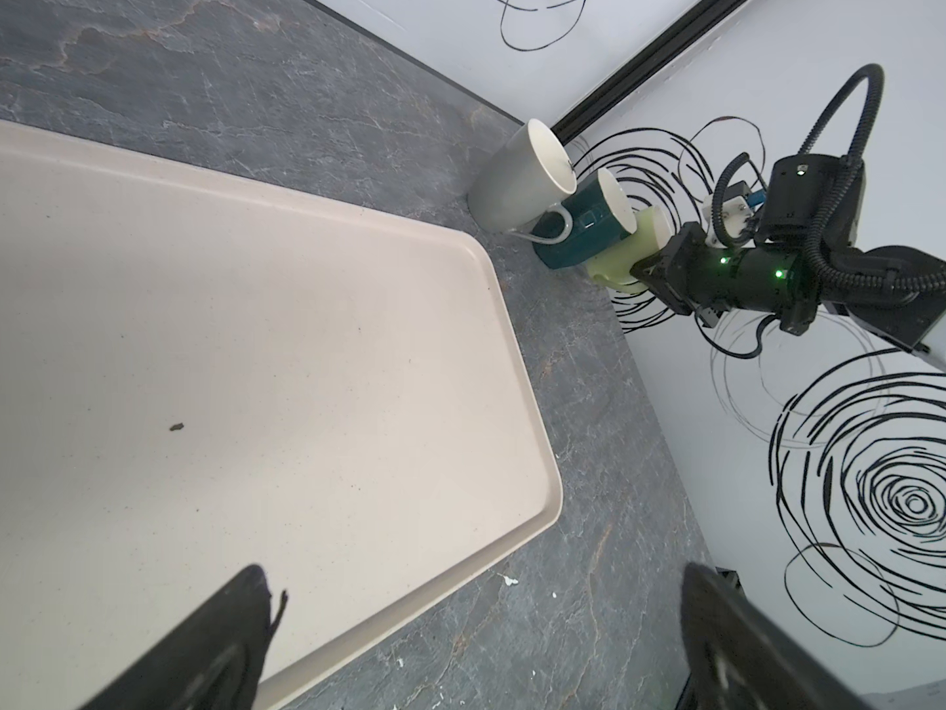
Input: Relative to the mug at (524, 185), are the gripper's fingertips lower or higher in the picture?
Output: lower
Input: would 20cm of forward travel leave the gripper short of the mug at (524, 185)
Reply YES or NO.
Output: YES
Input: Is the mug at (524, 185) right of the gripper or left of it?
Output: right
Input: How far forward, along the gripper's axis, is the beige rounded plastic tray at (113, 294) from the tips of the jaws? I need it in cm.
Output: 14.1
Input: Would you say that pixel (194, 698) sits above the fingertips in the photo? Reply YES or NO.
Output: NO
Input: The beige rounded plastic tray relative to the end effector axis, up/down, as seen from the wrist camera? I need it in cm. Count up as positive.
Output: 0.4
